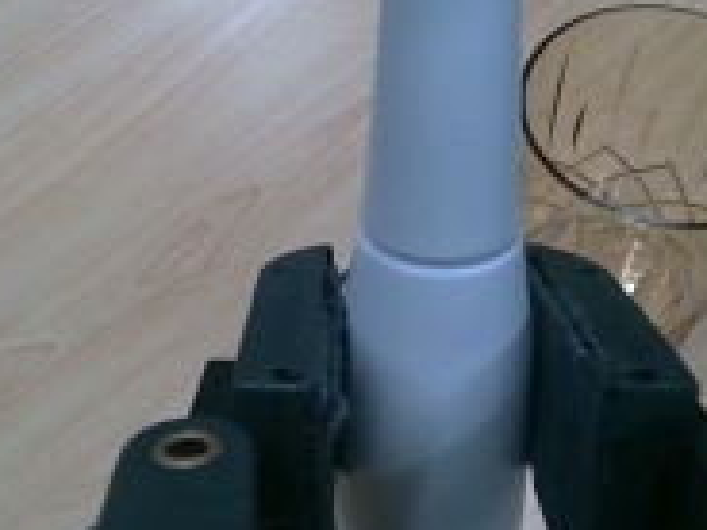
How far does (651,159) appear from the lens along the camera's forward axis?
0.926 feet

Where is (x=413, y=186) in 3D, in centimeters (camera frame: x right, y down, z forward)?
(0.6, -0.8, 8.4)

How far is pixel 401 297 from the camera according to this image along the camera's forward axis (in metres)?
0.09

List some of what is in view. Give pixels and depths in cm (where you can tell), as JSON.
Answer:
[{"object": "stick", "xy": [447, 97], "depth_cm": 8.0}, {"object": "amber glass mug", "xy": [651, 136]}]

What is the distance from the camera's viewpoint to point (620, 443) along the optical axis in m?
0.08

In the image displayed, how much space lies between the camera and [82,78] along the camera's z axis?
1.213 feet

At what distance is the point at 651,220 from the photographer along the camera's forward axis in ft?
0.65

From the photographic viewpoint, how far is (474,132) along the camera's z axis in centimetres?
8.2

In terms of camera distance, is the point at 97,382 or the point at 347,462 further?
the point at 97,382

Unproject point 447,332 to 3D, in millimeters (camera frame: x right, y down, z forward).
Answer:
(10, 7, 87)

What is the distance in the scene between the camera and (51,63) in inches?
14.75

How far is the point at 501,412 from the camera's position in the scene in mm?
93

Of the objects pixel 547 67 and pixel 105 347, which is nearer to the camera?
pixel 547 67

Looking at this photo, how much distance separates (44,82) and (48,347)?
13.3 centimetres

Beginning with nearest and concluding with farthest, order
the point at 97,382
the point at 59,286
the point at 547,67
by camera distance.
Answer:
the point at 547,67
the point at 97,382
the point at 59,286

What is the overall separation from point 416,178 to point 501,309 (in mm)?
17

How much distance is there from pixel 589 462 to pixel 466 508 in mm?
22

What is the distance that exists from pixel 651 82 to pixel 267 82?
16.9 cm
